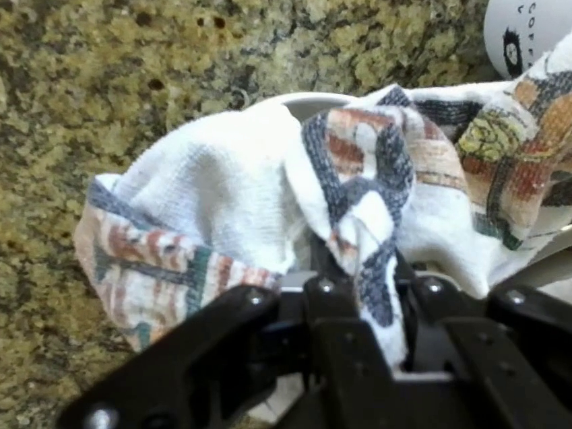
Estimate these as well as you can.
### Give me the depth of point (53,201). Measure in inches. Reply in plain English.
In this image, the depth of point (53,201) is roughly 11 in.

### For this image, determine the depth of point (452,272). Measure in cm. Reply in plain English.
From the lens, point (452,272) is about 16 cm away.

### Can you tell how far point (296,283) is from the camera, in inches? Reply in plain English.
In camera coordinates, point (296,283) has a depth of 6 in.

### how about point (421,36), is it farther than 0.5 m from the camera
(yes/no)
no

